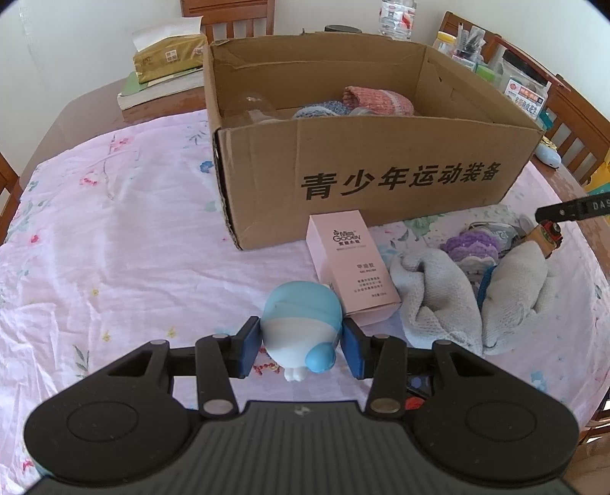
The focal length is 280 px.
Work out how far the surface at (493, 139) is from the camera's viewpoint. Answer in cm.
Somewhere near 17.2 cm.
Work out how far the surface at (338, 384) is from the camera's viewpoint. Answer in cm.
Somewhere near 16.3 cm.
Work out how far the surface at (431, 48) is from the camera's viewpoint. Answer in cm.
Somewhere near 27.5 cm.
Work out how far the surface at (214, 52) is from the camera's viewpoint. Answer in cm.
Somewhere near 24.3 cm.
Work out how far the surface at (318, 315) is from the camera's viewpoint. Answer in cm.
Somewhere near 13.1 cm.
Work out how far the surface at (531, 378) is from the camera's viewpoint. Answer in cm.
Somewhere near 15.9 cm.
